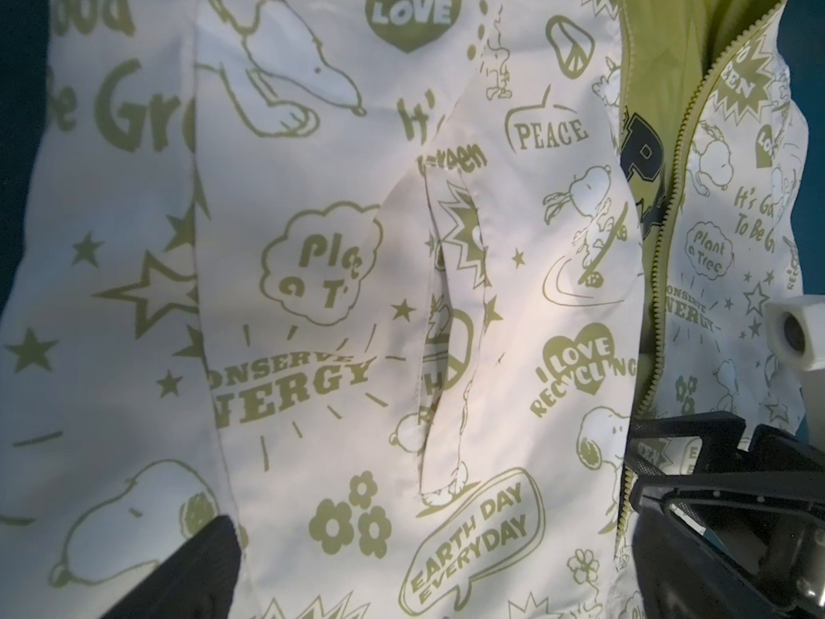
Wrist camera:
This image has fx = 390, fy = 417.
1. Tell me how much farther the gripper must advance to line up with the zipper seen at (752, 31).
Roughly 22.7 centimetres.
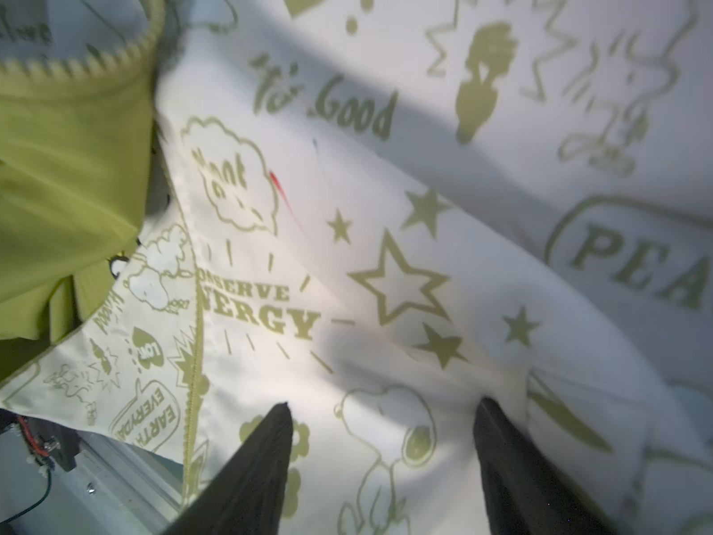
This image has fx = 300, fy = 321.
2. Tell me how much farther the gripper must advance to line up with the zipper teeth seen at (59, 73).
Roughly 3.4 centimetres.
